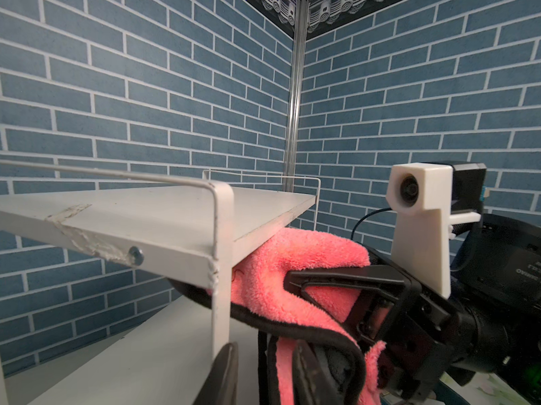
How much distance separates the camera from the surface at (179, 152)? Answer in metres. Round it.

The camera sees the surface at (179, 152) at a depth of 0.60 metres.

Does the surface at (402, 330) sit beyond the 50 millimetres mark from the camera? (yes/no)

Yes

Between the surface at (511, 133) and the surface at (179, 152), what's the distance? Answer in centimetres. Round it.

The segment joining the surface at (511, 133) and the surface at (179, 152) has a length of 79 centimetres.

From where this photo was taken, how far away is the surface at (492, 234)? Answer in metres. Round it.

The range from the camera to the surface at (492, 234) is 0.18 metres.

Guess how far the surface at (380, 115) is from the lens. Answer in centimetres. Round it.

Relative to the camera, the surface at (380, 115) sits at a depth of 72 centimetres.

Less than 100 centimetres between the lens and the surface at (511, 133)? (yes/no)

Yes

